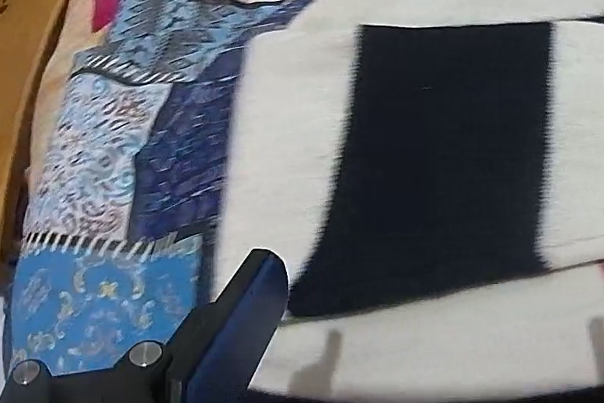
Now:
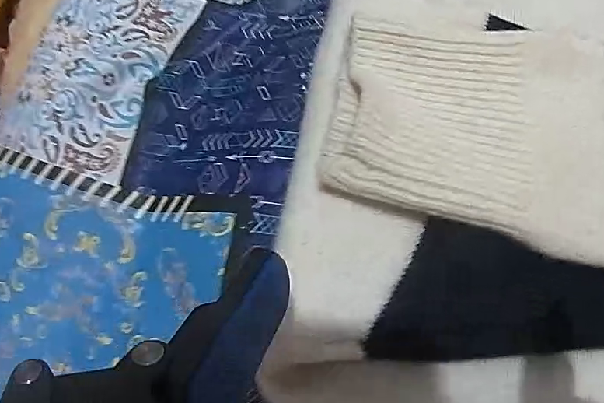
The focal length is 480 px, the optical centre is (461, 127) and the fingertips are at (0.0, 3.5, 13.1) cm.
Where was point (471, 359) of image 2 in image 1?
[410, 300]
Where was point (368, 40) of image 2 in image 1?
[268, 75]
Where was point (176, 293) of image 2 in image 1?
[171, 308]
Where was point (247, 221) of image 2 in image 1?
[207, 237]
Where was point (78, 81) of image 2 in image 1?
[82, 168]
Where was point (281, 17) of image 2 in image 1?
[221, 79]
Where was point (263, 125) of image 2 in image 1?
[214, 163]
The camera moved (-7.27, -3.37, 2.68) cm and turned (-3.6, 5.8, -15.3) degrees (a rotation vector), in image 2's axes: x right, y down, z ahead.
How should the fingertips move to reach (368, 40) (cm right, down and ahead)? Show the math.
Same point in image 1: (268, 75)
Lens distortion: too large to triangulate
Depth by eye ≈ 19.9 cm
Right of the camera ≈ -4.0 cm
Down from the camera ≈ -3.7 cm
Offset = (right, down, depth) - fingertips = (-4.0, -3.7, 19.9) - (0.0, 3.5, 13.1) = (-4.0, -7.2, 6.8) cm
Between the fingers? no
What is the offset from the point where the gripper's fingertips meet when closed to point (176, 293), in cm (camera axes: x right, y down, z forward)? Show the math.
Same point in image 1: (171, 308)
Lens distortion: too large to triangulate
Depth by eye ≈ 17.0 cm
Right of the camera ≈ -12.2 cm
Down from the camera ≈ 7.1 cm
Offset = (right, down, depth) - fingertips = (-12.2, 7.1, 17.0) - (0.0, 3.5, 13.1) = (-12.2, 3.6, 3.9) cm
Between the fingers? no
